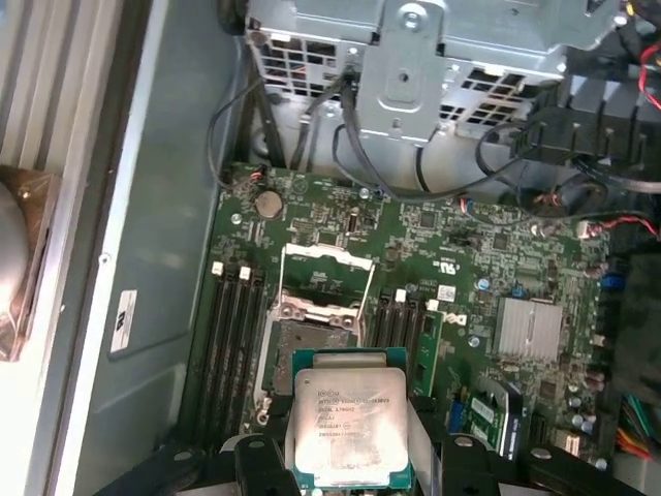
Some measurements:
Question: what is distance of the chip at pixel x=501, y=240 to the camera
Answer: 31.5 centimeters.

Question: what is distance of the finned silver heatsink at pixel x=529, y=328 to the camera
Answer: 30.2 centimeters.

Question: Determine the physical width of the finned silver heatsink at pixel x=529, y=328.
Answer: 4.7 centimeters.

Question: How far from the finned silver heatsink at pixel x=529, y=328 is the chip at pixel x=501, y=240?
Answer: 6.9 centimeters.

